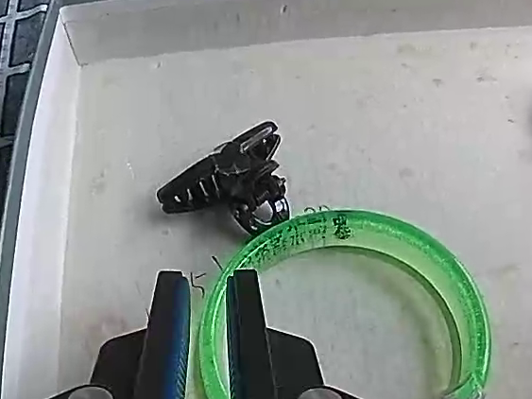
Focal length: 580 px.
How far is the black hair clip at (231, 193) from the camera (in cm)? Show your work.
Actual size: about 2.7 cm
Edge pixels: (211, 152), (252, 234)
Size in the image = sqrt((252 - 211)^2 + (234 - 152)^2) = 92 px
Depth = focal length * actual size / size in the image = 580 * 2.7 / 92 = 17.0 cm
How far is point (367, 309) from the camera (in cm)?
15.2
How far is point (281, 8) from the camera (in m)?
0.215
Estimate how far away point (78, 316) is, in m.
0.160
